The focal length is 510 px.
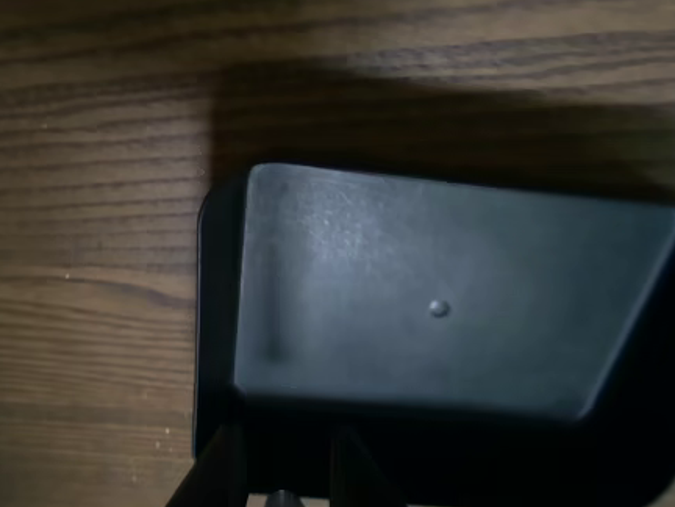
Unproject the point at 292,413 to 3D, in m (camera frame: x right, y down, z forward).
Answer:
(-0.020, 0.069, 0.217)

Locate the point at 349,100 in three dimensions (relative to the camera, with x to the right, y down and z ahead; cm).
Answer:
(0.3, -5.0, 17.0)

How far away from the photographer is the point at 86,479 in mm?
235

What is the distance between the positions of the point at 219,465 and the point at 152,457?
183mm

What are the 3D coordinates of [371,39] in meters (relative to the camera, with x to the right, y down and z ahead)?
(0.010, -0.067, 0.162)

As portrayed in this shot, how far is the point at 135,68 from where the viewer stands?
0.520 feet

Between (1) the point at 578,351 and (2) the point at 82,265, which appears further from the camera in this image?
(1) the point at 578,351

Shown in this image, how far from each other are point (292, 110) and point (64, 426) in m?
0.176

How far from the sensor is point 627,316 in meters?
0.215

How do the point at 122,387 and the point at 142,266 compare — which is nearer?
the point at 142,266

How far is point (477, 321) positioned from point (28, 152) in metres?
0.181

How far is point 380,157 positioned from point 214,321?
8.1 centimetres

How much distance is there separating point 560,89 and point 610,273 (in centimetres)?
7.6

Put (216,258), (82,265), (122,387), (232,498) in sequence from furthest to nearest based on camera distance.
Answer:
(122,387)
(82,265)
(216,258)
(232,498)

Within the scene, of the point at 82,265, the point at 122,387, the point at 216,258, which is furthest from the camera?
the point at 122,387

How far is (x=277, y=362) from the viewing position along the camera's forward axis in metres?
0.209

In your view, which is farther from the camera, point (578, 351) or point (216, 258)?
point (578, 351)

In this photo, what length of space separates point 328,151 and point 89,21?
3.39 inches

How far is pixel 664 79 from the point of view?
0.178 meters

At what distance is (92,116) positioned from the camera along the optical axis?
163 mm

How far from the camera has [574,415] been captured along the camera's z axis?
235 mm

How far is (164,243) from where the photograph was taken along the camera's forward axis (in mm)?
186

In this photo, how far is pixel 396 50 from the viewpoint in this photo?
0.165 meters
